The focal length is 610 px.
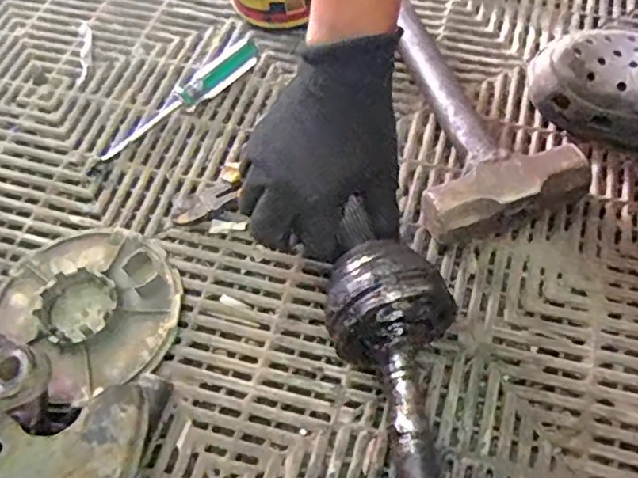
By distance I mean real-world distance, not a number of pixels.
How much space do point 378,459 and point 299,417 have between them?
0.060 metres

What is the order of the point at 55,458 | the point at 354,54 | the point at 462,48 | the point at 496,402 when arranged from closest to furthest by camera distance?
the point at 55,458, the point at 354,54, the point at 496,402, the point at 462,48

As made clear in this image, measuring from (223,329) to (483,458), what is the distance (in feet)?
0.664

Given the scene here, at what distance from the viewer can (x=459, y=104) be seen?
1.614 feet

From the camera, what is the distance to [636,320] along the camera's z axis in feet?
1.394

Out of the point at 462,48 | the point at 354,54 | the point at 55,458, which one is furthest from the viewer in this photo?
the point at 462,48

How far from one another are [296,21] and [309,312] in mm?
303

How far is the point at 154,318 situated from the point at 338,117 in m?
0.200

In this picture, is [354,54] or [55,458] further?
[354,54]

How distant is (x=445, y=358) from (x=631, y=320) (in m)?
0.137

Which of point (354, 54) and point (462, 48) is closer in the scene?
point (354, 54)

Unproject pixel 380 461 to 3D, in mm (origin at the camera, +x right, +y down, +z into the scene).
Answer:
(40, 145, 393)

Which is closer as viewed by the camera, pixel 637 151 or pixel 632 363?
pixel 632 363

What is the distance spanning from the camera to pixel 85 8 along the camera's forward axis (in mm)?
624

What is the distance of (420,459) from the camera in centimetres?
34.1

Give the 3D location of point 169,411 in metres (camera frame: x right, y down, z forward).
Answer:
(-0.102, 0.118, 0.423)

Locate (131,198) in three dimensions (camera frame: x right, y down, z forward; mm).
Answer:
(-154, -34, 512)

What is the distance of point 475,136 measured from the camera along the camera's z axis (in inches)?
18.52

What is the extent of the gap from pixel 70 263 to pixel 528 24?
1.533 ft

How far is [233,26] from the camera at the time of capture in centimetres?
60.7

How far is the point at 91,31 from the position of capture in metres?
0.605

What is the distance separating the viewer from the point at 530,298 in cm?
44.3

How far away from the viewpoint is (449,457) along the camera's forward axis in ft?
1.283
